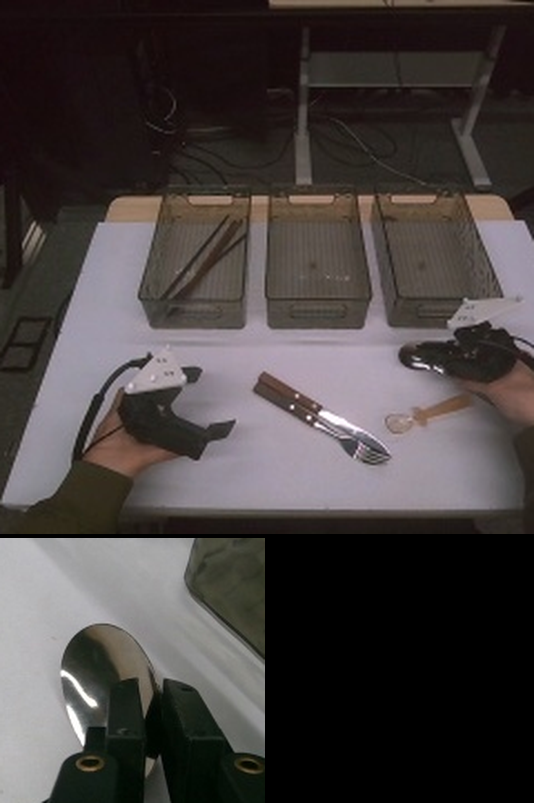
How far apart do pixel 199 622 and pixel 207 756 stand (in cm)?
8.0

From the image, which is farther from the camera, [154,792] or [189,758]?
[154,792]

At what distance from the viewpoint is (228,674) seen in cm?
13.1

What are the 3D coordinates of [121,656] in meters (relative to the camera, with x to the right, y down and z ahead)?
(-0.003, -0.004, 0.102)

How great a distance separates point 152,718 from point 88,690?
0.78 inches

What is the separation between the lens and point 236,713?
124 millimetres

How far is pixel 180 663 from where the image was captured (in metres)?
0.132

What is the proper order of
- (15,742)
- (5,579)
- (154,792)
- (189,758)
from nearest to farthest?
(189,758) → (154,792) → (15,742) → (5,579)

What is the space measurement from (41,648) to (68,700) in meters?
0.036

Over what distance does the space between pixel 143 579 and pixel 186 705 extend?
82 millimetres

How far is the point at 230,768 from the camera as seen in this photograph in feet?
0.214

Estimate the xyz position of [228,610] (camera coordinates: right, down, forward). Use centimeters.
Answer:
(3.5, -2.2, 13.1)

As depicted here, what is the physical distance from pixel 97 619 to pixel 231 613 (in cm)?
5.1

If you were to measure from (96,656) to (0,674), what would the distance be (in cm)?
4.5

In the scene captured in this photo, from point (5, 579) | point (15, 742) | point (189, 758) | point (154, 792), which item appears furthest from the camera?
point (5, 579)

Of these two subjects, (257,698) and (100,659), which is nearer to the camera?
(100,659)

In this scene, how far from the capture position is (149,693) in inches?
3.83

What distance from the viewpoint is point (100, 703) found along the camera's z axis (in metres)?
0.097

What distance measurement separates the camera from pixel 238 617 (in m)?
0.129

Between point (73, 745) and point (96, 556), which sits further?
point (96, 556)

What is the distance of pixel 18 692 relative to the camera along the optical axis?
4.86 inches

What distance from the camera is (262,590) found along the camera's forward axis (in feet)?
0.378

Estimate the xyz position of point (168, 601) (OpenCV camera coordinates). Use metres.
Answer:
(0.015, -0.028, 0.146)
